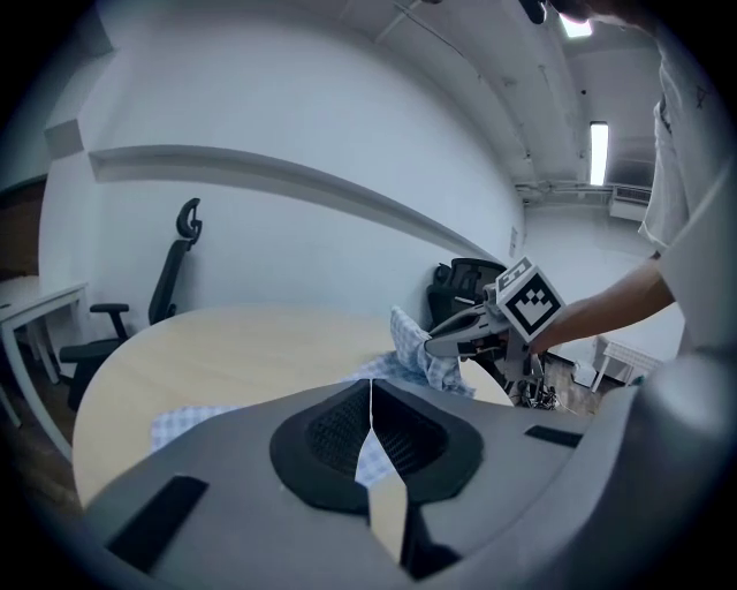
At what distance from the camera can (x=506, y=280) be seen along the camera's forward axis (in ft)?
0.636

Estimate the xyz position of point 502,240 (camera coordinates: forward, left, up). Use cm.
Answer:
(233.8, -211.4, 85.6)

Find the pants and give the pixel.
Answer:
(185,421)

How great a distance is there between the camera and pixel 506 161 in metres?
2.004

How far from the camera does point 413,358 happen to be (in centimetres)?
30.1

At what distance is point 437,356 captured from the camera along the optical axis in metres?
0.252

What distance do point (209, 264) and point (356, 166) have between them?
3.485ft

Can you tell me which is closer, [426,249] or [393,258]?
[393,258]

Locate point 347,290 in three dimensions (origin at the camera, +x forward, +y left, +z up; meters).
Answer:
(1.278, 0.171, 0.020)

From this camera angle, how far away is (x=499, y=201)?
2.101 meters

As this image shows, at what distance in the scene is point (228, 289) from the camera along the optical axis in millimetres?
853

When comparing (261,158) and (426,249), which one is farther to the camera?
(426,249)

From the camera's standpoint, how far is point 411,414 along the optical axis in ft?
0.238

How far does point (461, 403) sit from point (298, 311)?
71.8cm

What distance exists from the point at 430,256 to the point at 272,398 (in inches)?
67.49

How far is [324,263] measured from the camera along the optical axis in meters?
1.143

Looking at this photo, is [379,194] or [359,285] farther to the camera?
[359,285]

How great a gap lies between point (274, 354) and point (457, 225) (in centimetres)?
188.0
